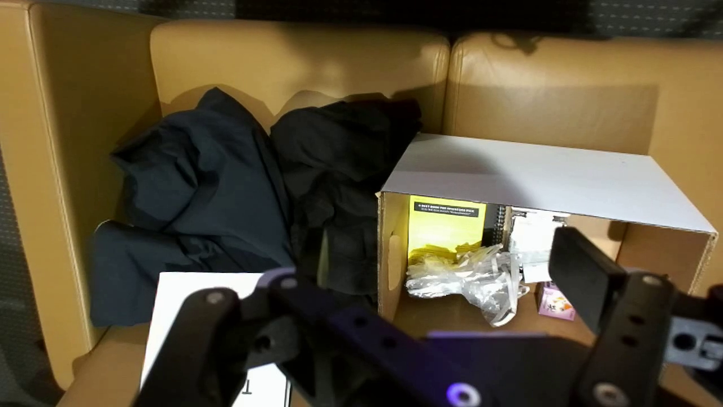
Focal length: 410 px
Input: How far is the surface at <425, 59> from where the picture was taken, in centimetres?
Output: Approximately 74.3 cm.
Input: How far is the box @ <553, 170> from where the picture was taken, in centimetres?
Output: Approximately 62.7 cm.
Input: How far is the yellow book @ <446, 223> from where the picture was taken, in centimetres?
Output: Approximately 79.3 cm.
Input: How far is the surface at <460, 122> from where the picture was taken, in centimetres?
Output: Approximately 75.6 cm.
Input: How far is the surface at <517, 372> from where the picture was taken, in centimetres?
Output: Approximately 8.6 cm.
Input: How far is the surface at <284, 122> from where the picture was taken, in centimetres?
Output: Approximately 73.9 cm.
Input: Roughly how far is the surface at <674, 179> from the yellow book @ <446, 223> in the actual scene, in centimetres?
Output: Estimated: 39.3 cm.
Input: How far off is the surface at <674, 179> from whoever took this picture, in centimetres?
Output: 71.4 cm, roughly.
